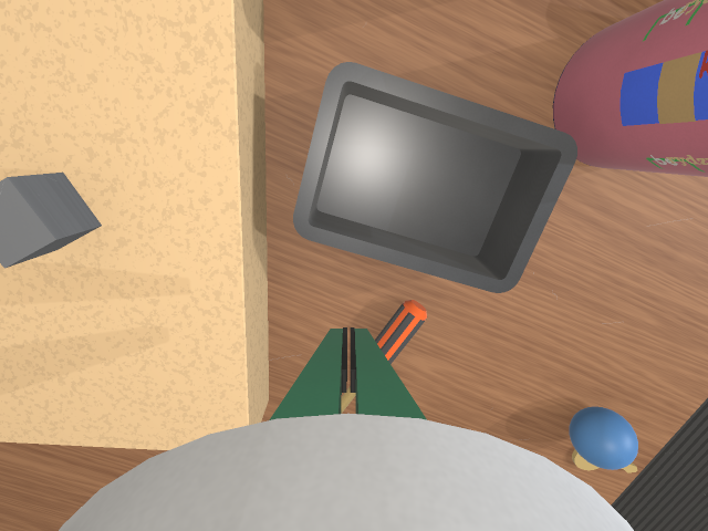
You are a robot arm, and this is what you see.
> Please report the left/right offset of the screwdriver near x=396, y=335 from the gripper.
1.2 in to the right
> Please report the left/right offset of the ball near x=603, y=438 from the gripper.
6.6 in to the right
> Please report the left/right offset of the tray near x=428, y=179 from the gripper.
1.9 in to the right
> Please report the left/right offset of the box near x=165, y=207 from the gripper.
3.4 in to the left
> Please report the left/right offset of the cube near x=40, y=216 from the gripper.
4.8 in to the left
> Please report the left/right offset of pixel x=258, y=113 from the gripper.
1.9 in to the left
